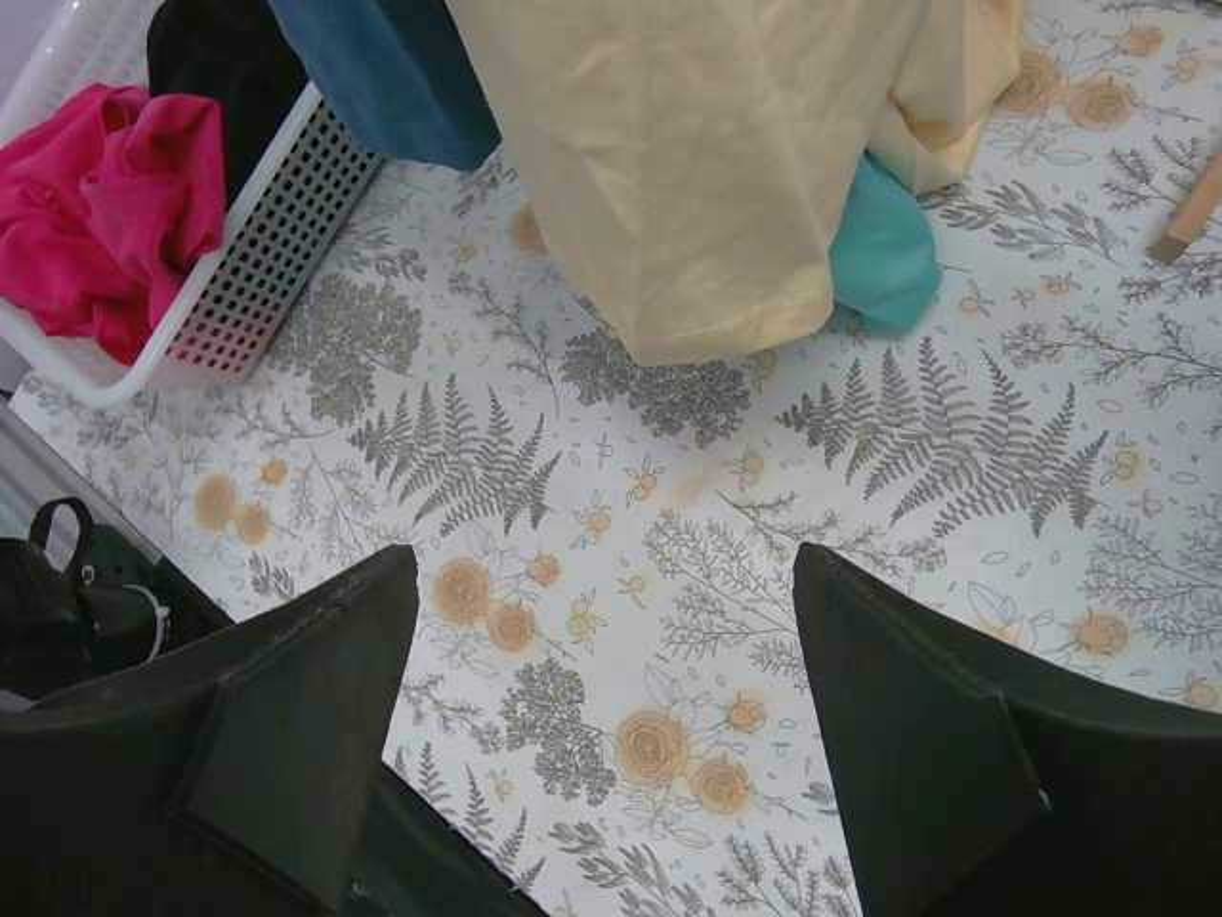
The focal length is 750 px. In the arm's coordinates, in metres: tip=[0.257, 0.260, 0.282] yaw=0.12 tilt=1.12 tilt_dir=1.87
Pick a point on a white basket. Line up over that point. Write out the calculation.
White basket: at (298, 195)
Going straight down, the gripper lands at: (785, 606)
Error right in the picture ~ -0.284 m
Error up in the picture ~ 0.258 m
Picture right, in the arm's axes = (cos(yaw), sin(yaw)) = (cos(0.12), sin(0.12)) = (0.993, 0.120)
Picture up, in the arm's axes = (-sin(yaw), cos(yaw)) = (-0.120, 0.993)
Move = error right * picture right + error up * picture up = -0.284 * (0.993, 0.120) + 0.258 * (-0.120, 0.993) = (-0.313, 0.222) m
Goal = tip + move = (0.257, 0.260) + (-0.313, 0.222) = (-0.056, 0.482) m
Length of the move = sqrt((-0.313)**2 + 0.222**2) = 0.384 m
Lined up to begin with (within 0.02 m)? 0.384 >= 0.02, so no
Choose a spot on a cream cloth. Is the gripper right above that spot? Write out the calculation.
Cream cloth: at (673, 199)
Going straight down, the gripper lands at: (785, 606)
Error right in the picture ~ 0.004 m
Error up in the picture ~ 0.102 m
Picture right, in the arm's axes = (cos(yaw), sin(yaw)) = (cos(0.12), sin(0.12)) = (0.993, 0.120)
Picture up, in the arm's axes = (-sin(yaw), cos(yaw)) = (-0.120, 0.993)
Move = error right * picture right + error up * picture up = 0.004 * (0.993, 0.120) + 0.102 * (-0.120, 0.993) = (-0.008, 0.102) m
Goal = tip + move = (0.257, 0.260) + (-0.008, 0.102) = (0.249, 0.362) m
Length of the move = sqrt((-0.008)**2 + 0.102**2) = 0.102 m
Lined up (within 0.02 m)? 0.102 >= 0.02, so no
